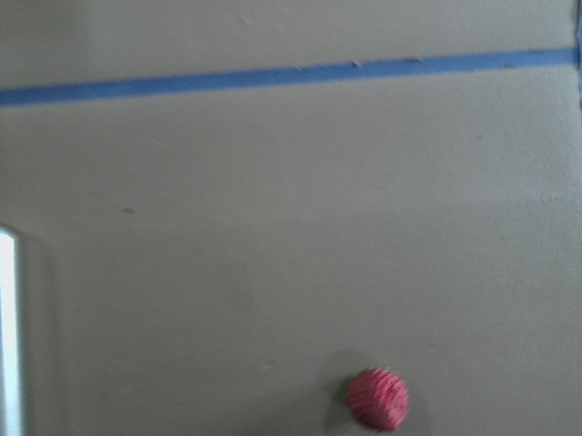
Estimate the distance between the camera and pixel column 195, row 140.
Approximately 0.231 m.
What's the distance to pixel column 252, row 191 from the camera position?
Approximately 0.233 m.
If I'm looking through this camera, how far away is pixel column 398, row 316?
Approximately 0.237 m.
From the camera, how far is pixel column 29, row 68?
Approximately 0.225 m.
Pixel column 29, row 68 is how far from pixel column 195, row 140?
Approximately 0.096 m.
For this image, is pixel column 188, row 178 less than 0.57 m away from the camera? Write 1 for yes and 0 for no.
1
